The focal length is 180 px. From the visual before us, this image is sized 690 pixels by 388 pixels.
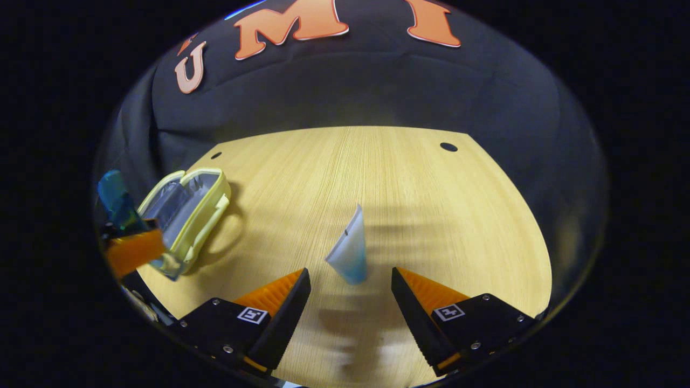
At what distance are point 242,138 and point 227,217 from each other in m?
0.485

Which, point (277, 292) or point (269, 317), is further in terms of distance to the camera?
point (277, 292)

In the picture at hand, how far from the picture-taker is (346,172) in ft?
1.200

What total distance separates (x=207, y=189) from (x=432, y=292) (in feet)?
1.628

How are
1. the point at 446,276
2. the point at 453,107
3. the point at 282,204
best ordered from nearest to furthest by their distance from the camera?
the point at 446,276, the point at 282,204, the point at 453,107

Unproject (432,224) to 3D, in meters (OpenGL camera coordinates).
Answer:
(0.137, -0.046, -0.247)

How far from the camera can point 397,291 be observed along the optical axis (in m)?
0.126

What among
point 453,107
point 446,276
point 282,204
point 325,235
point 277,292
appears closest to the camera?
point 277,292

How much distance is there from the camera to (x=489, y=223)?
22.3 centimetres

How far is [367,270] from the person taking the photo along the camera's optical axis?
210 millimetres

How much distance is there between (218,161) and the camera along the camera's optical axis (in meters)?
0.519

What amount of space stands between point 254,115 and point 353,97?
368mm

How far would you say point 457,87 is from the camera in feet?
1.057

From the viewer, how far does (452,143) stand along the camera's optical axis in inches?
16.34

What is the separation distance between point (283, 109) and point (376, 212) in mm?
497

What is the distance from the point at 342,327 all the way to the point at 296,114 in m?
0.634

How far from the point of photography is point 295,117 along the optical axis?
516 millimetres

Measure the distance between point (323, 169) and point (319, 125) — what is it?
26.7cm

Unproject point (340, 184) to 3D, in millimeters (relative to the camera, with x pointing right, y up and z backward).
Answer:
(-11, 33, -342)

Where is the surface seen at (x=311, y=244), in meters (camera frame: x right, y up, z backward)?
(-0.053, -0.079, -0.253)

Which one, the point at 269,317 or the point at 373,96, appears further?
the point at 373,96

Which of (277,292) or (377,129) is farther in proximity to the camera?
(377,129)

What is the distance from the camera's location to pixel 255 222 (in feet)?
0.966
